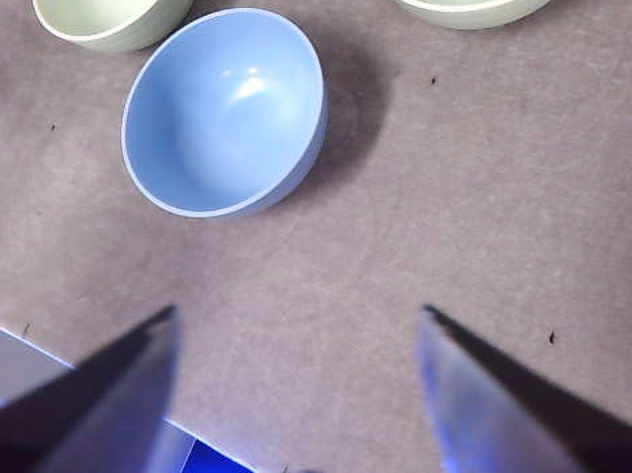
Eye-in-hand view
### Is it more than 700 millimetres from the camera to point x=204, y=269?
no

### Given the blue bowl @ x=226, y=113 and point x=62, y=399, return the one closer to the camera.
point x=62, y=399

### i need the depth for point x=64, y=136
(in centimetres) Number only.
47.0

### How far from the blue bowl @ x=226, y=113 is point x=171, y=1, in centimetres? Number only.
8.7

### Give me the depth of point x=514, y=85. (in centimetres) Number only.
35.5

